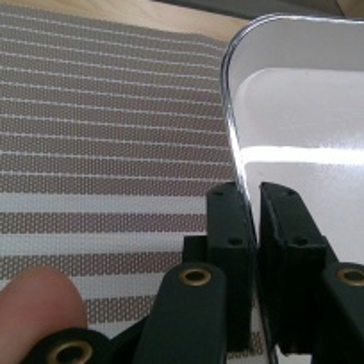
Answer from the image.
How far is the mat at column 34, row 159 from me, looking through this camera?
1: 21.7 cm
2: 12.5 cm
1

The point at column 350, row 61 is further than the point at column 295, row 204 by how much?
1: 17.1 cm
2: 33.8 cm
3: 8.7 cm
3

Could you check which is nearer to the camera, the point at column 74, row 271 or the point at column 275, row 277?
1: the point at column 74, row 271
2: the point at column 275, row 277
2

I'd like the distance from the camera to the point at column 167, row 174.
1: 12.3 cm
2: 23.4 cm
2

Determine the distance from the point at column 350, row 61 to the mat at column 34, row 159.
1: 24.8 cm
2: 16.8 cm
2

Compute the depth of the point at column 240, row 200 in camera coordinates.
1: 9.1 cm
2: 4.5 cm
1

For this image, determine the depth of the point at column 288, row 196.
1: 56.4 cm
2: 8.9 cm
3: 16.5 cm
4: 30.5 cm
2

